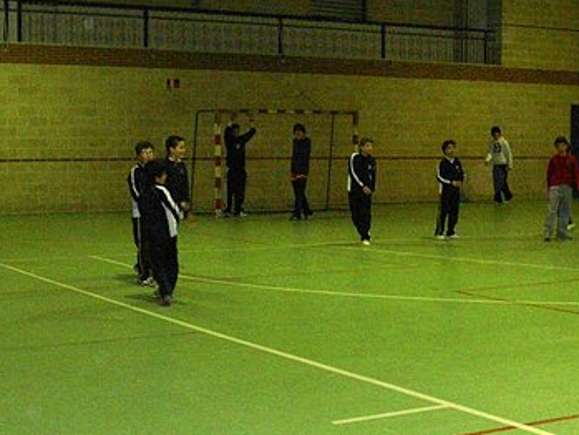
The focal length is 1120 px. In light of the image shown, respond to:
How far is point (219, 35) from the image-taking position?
93.9 feet

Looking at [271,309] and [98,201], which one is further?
[98,201]

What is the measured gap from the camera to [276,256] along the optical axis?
16686mm

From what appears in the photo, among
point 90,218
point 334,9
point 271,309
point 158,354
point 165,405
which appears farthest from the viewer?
point 334,9

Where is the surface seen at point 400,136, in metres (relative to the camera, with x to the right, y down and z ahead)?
(2.98, -2.16, 30.04)

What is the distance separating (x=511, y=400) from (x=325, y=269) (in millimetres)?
7660

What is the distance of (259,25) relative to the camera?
29046 mm

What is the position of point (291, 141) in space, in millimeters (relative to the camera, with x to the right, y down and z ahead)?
(48, -1924, 28702)

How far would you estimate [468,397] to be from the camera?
7624 millimetres

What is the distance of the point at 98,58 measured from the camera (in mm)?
26127

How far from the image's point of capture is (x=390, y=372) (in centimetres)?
847

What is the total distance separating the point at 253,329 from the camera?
10.4 m

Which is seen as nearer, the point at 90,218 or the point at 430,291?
the point at 430,291

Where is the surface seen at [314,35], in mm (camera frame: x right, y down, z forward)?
(666, -4821, 29888)

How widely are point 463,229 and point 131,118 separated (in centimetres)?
900

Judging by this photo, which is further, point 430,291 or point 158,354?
point 430,291

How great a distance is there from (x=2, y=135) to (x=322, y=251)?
1073 centimetres

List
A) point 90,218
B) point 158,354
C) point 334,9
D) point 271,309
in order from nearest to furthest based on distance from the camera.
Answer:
1. point 158,354
2. point 271,309
3. point 90,218
4. point 334,9

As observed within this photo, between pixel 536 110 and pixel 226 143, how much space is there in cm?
1122

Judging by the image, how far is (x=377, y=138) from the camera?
29704mm

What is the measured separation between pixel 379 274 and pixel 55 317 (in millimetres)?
4845

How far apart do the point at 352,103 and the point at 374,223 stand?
6.68 meters

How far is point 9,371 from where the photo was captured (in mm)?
8661
